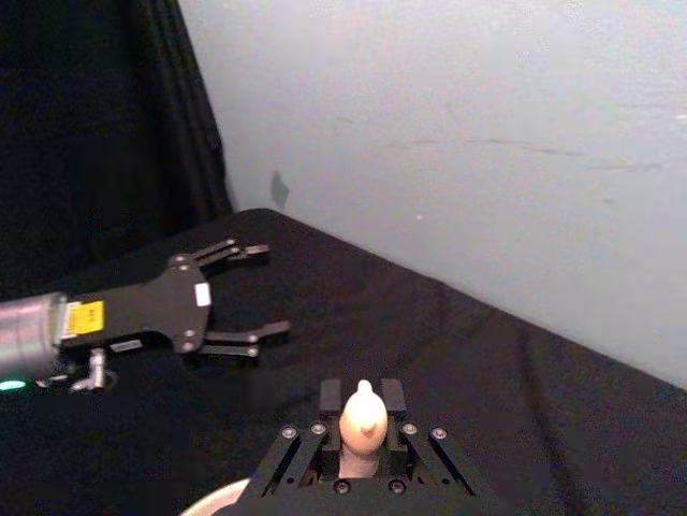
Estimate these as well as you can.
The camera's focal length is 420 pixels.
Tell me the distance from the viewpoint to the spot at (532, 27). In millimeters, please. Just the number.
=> 325
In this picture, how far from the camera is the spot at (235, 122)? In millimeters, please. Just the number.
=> 792
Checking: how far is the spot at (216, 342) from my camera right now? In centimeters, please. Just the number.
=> 28.5
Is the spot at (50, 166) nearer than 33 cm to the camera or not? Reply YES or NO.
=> NO
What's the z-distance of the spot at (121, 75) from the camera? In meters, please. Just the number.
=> 0.772
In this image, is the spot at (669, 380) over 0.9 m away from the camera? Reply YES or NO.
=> NO
